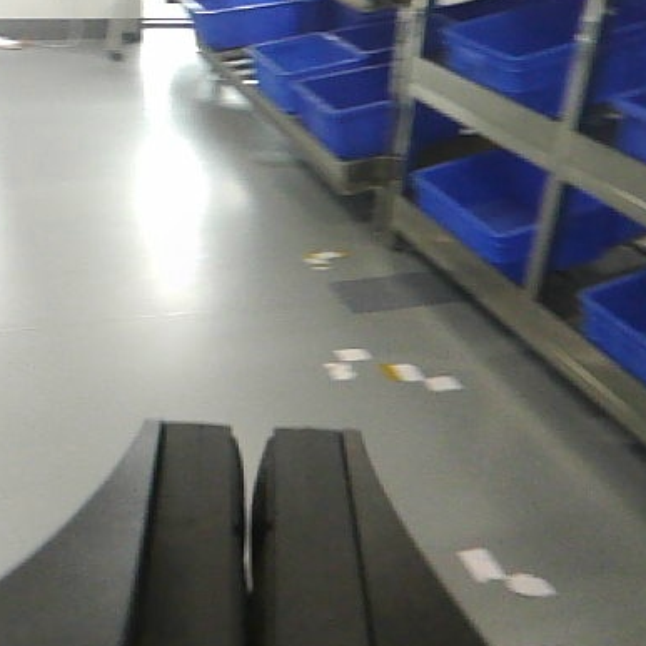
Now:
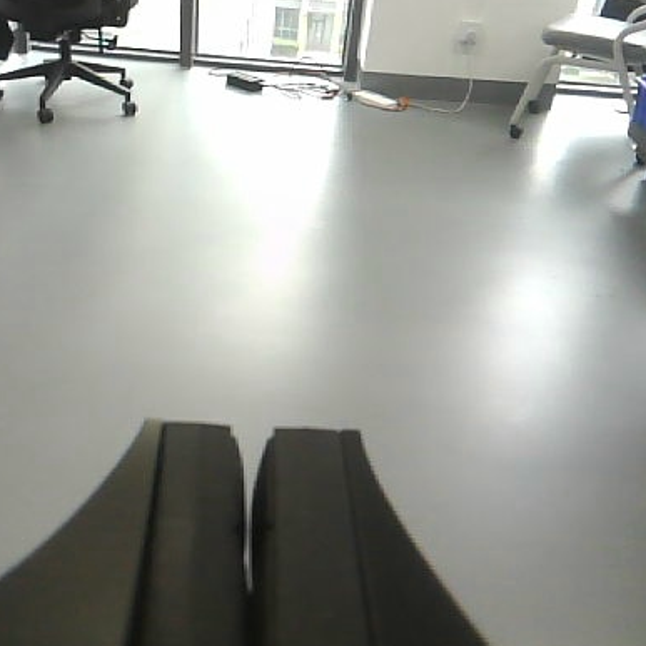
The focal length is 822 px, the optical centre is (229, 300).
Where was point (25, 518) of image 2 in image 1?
[8, 442]
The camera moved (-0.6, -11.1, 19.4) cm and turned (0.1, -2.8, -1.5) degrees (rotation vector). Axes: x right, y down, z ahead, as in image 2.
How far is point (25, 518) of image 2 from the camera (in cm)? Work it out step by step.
In image 1: (8, 442)
Lens distortion: small
With the camera's turn undone = (8, 442) rotated by (-0.1, 2.8, 1.5) degrees = (47, 437)
Disparity in y = 437 - 518 = -81 px
Pixels from centre = 437 - 300 = 137 px
Depth = (focal length * move down - pixels from centre * move ahead) / disparity = (822 * (-11.1) - 137 * 19.4) / (-81) = (-9124.2 - 2657.8) / (-81) = -11782 / (-81) = 145.5 cm
